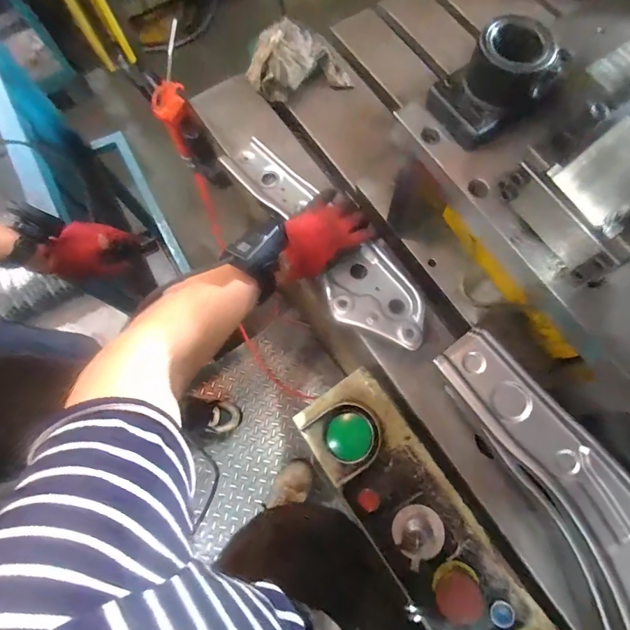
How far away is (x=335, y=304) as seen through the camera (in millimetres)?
550

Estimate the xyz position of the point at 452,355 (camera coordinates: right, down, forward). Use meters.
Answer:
(0.172, 0.049, 0.479)

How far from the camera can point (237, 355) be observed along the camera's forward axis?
1.36 meters

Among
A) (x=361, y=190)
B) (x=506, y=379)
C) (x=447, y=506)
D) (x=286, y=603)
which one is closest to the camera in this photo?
(x=286, y=603)

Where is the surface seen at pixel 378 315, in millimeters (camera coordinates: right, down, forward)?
(90, 0, 543)

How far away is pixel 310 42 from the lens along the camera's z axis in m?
0.69

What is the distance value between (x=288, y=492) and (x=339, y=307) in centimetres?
85.4

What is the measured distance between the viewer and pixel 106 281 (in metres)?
0.72

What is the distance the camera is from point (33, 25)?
191.2 cm

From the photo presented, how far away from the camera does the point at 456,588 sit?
0.52 m

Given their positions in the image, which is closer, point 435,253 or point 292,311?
point 435,253

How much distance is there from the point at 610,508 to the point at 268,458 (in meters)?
1.03

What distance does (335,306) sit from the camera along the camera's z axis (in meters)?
0.55

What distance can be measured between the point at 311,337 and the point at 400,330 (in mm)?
866

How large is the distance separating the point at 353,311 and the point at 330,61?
1.535ft

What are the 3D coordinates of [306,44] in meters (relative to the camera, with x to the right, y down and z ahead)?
(-0.012, -0.478, 0.684)

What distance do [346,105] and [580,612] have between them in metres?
0.81

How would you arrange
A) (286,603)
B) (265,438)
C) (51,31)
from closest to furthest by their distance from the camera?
(286,603) → (265,438) → (51,31)

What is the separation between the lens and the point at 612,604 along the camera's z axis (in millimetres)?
388

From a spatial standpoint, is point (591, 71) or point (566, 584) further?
point (566, 584)

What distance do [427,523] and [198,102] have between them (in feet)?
2.55

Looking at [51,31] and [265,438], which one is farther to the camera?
[51,31]

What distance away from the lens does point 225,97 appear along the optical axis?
71.4 centimetres
